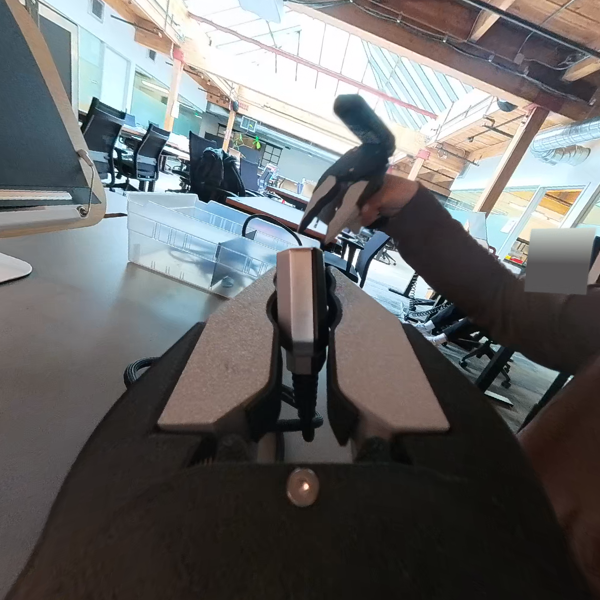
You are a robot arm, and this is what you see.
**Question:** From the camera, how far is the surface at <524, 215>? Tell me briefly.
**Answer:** 15.4 ft or so.

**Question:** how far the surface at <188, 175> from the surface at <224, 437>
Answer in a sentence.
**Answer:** It comes to 14.6 ft.

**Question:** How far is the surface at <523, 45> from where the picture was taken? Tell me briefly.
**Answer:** 10.4 ft, roughly.

